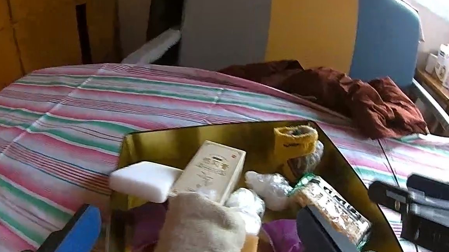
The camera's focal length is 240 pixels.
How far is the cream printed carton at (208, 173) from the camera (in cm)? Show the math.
Actual size: about 5.6 cm
Opposite edges: (186, 167), (237, 182)
Size in the image = sqrt((237 - 186)^2 + (182 - 167)^2) = 53 px
Distance from the camera = focal length * actual size / size in the image = 240 * 5.6 / 53 = 25.4 cm
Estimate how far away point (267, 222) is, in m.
0.241
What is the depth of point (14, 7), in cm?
60.1
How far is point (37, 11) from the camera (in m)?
0.735
